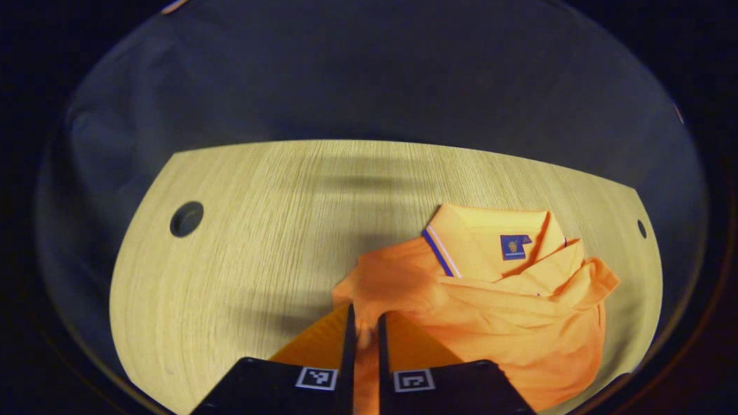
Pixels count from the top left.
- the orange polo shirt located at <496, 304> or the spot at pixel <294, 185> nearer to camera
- Closer: the orange polo shirt located at <496, 304>
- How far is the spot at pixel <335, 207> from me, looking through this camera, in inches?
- The depth is 9.4 in.
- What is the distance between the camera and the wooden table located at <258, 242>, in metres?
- It's 0.212 m away.
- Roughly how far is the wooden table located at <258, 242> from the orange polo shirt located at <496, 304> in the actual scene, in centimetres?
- Close to 24.5 cm.
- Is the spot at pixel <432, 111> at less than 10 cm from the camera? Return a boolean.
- false
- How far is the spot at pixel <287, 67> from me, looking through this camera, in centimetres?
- Looks like 18.9 cm.
